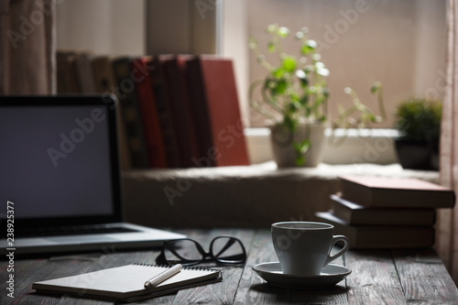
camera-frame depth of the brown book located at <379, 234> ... 1.60 metres
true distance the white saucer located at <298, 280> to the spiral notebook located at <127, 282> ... 0.22 metres
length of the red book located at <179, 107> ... 0.22 metres
